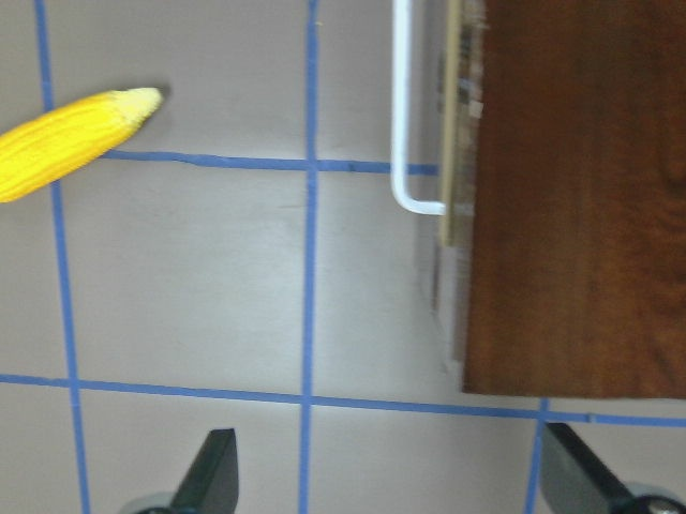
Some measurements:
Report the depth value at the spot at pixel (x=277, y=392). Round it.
Roughly 0.52 metres.

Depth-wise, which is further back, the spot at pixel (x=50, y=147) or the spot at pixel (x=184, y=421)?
The spot at pixel (x=184, y=421).

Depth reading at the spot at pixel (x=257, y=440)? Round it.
Roughly 0.54 metres.

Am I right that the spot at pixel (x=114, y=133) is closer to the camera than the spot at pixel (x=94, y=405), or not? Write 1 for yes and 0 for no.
1

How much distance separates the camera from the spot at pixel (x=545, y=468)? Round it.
Roughly 0.14 metres.

